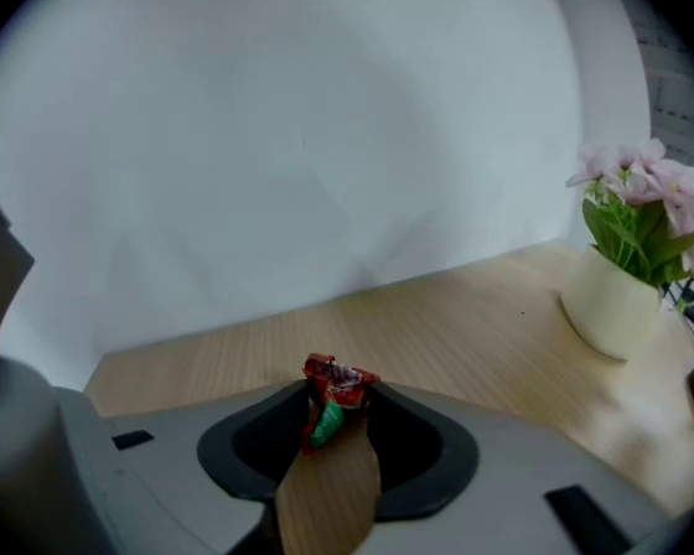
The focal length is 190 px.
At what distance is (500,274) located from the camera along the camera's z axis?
21.3 cm

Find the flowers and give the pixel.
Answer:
[651,200]

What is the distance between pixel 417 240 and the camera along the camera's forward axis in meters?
0.205

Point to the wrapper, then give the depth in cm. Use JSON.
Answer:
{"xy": [336, 383], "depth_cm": 9.5}

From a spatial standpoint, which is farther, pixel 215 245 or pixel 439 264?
pixel 439 264

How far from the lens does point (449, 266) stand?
0.237 meters

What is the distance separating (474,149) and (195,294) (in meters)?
0.348

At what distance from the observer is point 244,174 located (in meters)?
0.127

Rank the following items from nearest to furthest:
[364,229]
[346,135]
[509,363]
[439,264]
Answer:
[509,363] < [346,135] < [364,229] < [439,264]

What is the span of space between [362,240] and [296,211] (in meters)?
0.069

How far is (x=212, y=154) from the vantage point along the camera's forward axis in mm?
112

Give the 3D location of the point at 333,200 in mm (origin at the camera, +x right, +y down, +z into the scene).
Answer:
(-12, -69, 159)

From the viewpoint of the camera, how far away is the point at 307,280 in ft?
0.601

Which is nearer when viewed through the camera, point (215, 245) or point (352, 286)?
point (215, 245)

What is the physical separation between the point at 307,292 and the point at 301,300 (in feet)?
0.035

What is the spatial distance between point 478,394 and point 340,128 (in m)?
0.226

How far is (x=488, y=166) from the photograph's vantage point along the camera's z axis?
19.3cm

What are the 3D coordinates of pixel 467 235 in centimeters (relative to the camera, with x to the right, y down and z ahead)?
(16.5, -5.9, 22.6)

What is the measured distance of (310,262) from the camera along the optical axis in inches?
6.94

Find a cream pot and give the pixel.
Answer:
(614, 304)
